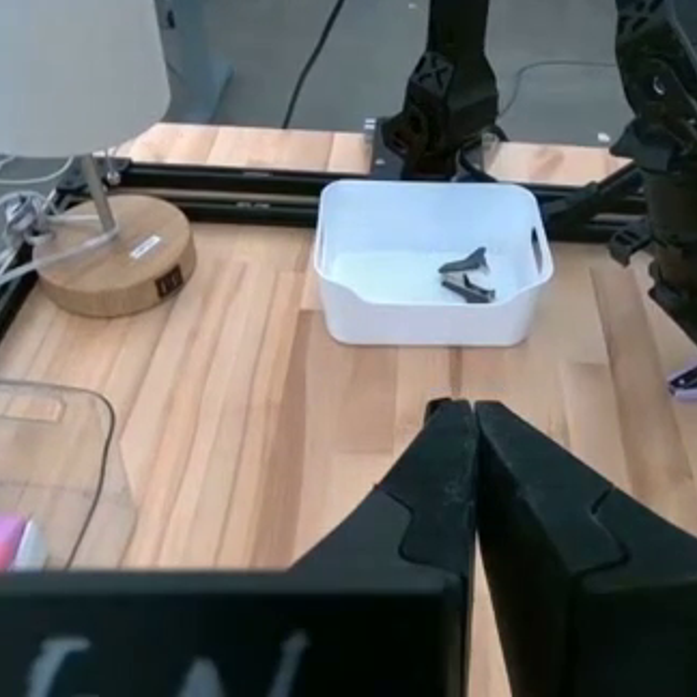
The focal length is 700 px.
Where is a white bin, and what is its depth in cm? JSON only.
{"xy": [401, 226], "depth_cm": 66.6}
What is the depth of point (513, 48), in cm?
300.1
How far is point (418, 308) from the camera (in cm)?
57.5
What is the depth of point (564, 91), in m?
2.759
